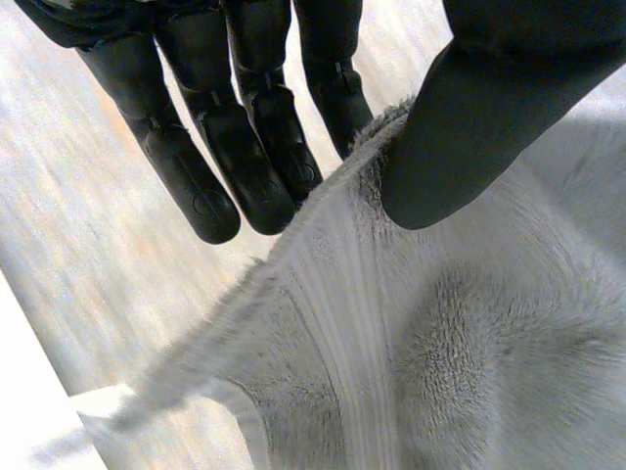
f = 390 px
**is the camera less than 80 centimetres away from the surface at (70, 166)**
Yes.

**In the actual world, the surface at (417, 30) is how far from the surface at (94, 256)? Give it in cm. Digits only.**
60

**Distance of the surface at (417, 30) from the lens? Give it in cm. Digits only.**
61

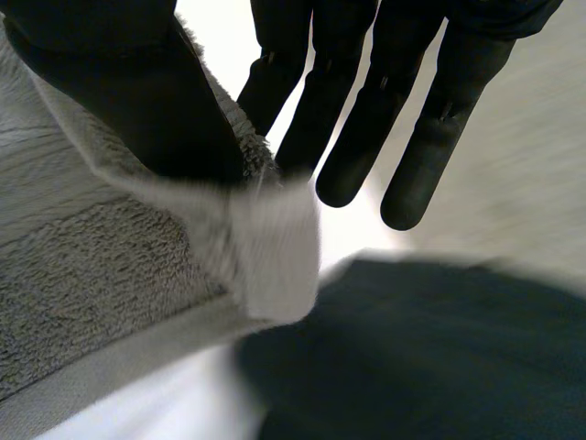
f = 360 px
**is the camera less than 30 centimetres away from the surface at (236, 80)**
No.

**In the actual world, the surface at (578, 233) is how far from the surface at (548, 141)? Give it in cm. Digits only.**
13

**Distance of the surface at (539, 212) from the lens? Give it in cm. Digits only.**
52

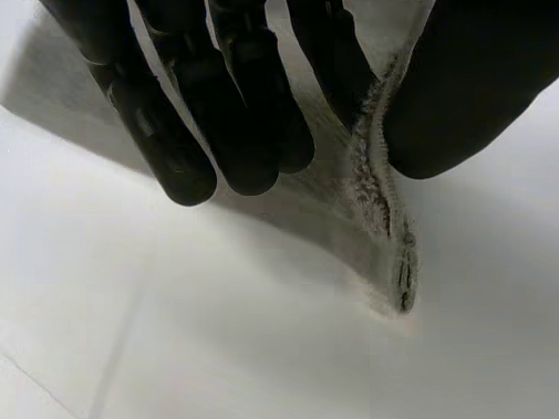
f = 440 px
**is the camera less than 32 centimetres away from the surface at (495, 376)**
Yes.

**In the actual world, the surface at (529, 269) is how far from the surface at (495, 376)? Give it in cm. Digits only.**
6

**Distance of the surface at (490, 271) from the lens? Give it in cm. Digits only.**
24

